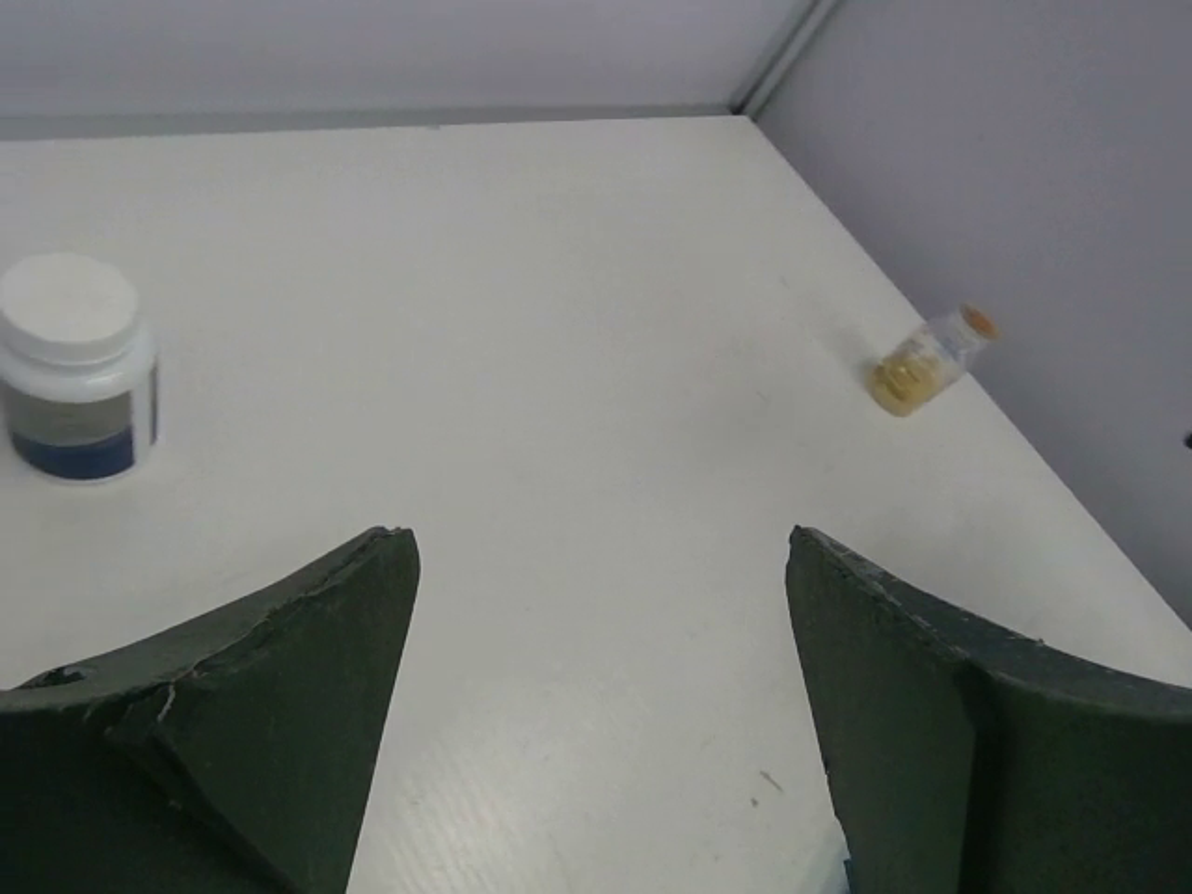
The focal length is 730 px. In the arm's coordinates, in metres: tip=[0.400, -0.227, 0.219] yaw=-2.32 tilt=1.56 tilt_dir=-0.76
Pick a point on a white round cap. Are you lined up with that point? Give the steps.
White round cap: at (67, 306)
Where the gripper would land, going straight down: (379, 776)
Error right in the picture: about -0.144 m
Error up in the picture: about 0.104 m
Picture right, in the arm's axes = (cos(yaw), sin(yaw)) = (cos(-2.32), sin(-2.32)) = (-0.681, -0.732)
Picture up, in the arm's axes = (-sin(yaw), cos(yaw)) = (0.732, -0.681)
Move = error right * picture right + error up * picture up = -0.144 * (-0.681, -0.732) + 0.104 * (0.732, -0.681) = (0.174, 0.035) m
Target = tip + move = (0.400, -0.227) + (0.174, 0.035) = (0.574, -0.192) m
Distance to move = sqrt(0.174^2 + 0.035^2) = 0.177 m
Lined up (within 0.02 m)? 0.177 >= 0.02, so no
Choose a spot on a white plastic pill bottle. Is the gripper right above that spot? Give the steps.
White plastic pill bottle: at (77, 343)
Where the gripper would land, going straight down: (379, 776)
Error right in the picture: about -0.137 m
Error up in the picture: about 0.092 m
Picture right, in the arm's axes = (cos(yaw), sin(yaw)) = (cos(-2.32), sin(-2.32)) = (-0.681, -0.732)
Picture up, in the arm's axes = (-sin(yaw), cos(yaw)) = (0.732, -0.681)
Move = error right * picture right + error up * picture up = -0.137 * (-0.681, -0.732) + 0.092 * (0.732, -0.681) = (0.161, 0.038) m
Target = tip + move = (0.400, -0.227) + (0.161, 0.038) = (0.561, -0.189) m
Distance to move = sqrt(0.161^2 + 0.038^2) = 0.165 m
Lined up (within 0.02 m)? 0.165 >= 0.02, so no
